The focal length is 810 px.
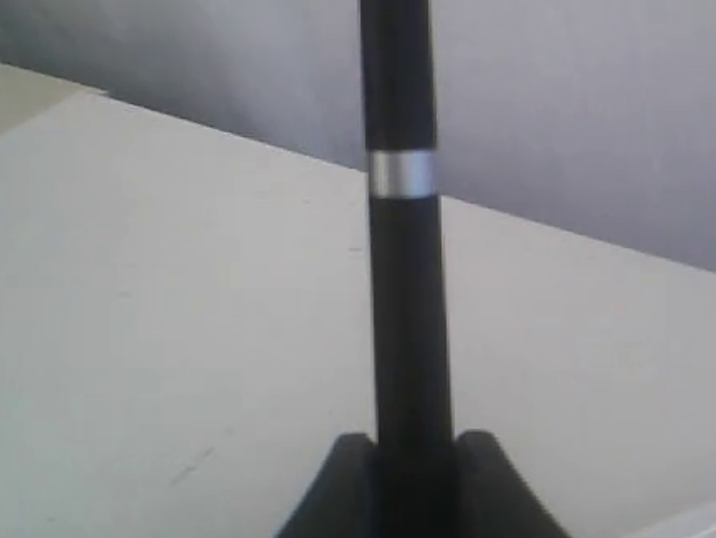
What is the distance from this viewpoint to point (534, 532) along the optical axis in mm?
87

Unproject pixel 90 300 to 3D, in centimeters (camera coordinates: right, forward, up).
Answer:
(-20.8, 64.9, -2.5)

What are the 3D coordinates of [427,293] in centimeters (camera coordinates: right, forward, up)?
(0.9, 10.1, -0.3)

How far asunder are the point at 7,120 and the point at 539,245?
87.4cm

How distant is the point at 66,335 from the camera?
61.9 cm

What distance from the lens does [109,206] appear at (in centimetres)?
78.6

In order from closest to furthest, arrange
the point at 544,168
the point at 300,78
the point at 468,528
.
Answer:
the point at 468,528 → the point at 544,168 → the point at 300,78

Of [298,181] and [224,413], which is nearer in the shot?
[224,413]

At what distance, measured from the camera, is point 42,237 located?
0.78 m

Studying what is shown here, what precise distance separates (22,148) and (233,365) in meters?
0.61

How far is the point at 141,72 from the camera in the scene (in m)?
1.31

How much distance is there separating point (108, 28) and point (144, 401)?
0.95 meters

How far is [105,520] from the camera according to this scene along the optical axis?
0.45 m

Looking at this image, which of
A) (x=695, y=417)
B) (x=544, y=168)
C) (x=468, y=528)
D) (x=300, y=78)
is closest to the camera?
(x=468, y=528)

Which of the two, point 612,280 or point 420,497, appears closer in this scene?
point 420,497

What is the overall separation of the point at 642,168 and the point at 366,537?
1.714 ft

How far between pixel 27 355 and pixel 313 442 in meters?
0.28

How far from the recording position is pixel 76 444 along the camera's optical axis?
1.673ft

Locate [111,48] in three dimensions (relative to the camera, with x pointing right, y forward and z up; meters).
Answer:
(-0.396, 1.351, 0.354)

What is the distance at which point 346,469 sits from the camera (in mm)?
105

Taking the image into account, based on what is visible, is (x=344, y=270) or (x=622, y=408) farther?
(x=344, y=270)

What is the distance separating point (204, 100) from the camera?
1165 millimetres

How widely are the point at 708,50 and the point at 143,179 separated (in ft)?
1.76
